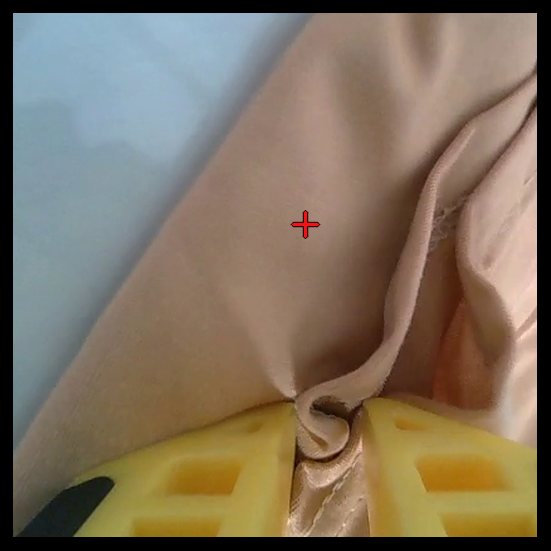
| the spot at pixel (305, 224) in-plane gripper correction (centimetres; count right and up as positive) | (-0.4, 3.8) |
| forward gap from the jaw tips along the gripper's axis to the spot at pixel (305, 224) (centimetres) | 0.6 |
